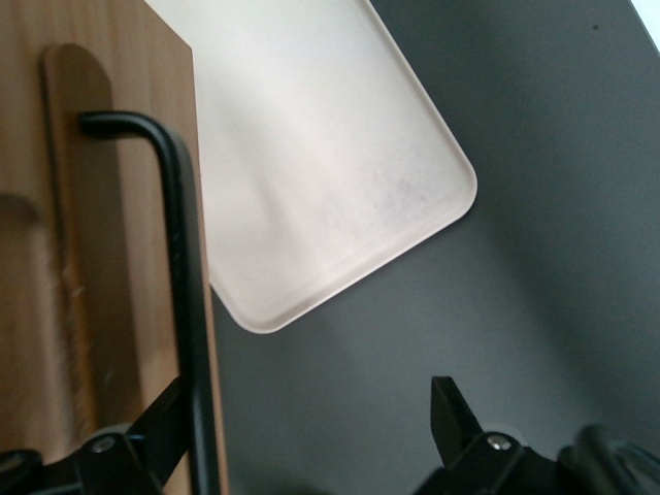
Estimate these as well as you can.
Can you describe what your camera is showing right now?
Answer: I see a wooden panel with a black handle on the left, a pale tray with rounded corners on a grey surface, and black gripper parts along the bottom edge.
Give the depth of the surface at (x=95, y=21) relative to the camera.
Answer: 140 mm
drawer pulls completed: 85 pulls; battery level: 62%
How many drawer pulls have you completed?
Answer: I have completed 85 drawer pulls.
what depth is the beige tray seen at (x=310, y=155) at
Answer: 381 mm
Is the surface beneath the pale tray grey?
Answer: Yes, the surface under it is grey.
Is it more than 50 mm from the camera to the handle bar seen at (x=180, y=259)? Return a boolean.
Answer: true
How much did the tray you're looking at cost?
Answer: I can't tell what the tray cost from the picture.
